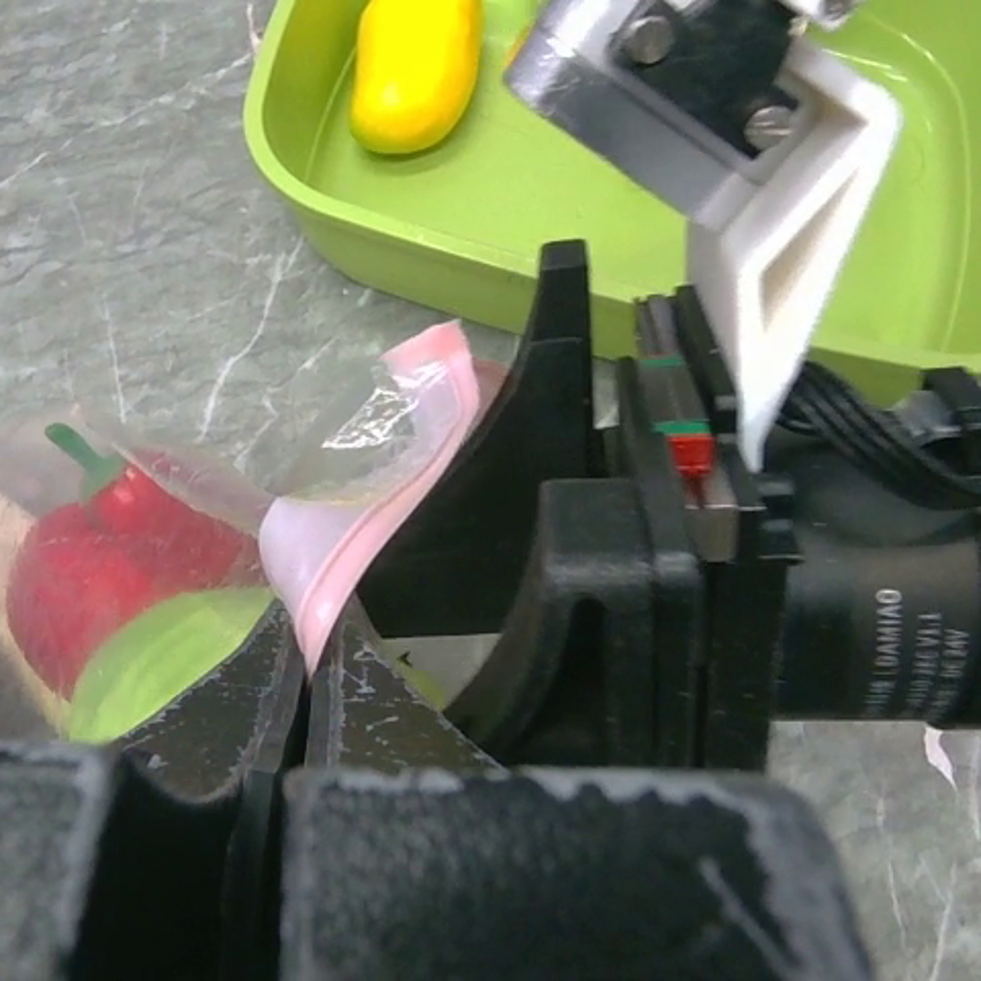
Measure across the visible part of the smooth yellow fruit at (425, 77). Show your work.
True size ~ 6.2 cm
Edges: (354, 77), (475, 77)
Size in the image = 475 - 354 = 121 px
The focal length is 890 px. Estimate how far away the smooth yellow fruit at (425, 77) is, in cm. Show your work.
Depth = focal length * true size / size in the image = 890 * 6.2 / 121 = 45.6 cm
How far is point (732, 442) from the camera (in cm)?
12.9
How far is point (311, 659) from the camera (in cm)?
10.8
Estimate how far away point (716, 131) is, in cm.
12.2
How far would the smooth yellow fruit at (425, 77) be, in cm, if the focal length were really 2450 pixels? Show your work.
Depth = focal length * true size / size in the image = 2450 * 6.2 / 121 = 125.5 cm
